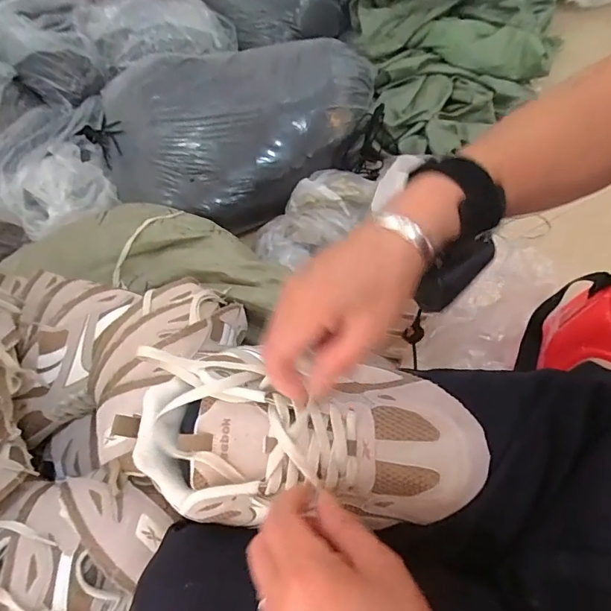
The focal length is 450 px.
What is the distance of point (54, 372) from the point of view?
491 millimetres

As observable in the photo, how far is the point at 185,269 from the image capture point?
620 millimetres

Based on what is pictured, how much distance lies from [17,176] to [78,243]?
286mm

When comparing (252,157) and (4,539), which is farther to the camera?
(252,157)

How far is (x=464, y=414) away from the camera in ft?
1.072

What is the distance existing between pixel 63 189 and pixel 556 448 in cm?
89.0

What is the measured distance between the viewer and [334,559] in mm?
225

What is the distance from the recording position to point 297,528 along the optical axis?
9.54 inches

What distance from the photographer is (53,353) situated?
0.485 metres

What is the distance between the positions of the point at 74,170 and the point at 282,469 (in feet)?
2.638

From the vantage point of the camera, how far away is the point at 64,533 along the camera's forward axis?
0.412 m

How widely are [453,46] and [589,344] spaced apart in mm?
821

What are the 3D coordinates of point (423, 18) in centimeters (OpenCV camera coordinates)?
(30.5, -74.1, 116.2)

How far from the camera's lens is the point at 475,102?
0.988 metres

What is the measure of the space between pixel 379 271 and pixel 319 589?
0.540 feet

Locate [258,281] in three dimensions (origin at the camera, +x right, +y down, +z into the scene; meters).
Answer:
(-0.065, -0.034, 0.628)

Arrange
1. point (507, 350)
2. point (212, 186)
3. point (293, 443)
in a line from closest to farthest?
point (293, 443) → point (507, 350) → point (212, 186)

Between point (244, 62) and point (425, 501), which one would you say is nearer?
point (425, 501)

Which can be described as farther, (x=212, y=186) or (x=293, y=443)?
(x=212, y=186)

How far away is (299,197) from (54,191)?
0.465m

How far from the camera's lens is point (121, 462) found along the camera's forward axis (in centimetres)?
40.9

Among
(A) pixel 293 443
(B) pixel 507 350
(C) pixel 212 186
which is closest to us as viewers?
(A) pixel 293 443

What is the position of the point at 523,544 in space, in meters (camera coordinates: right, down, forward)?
(0.147, 0.161, 0.304)
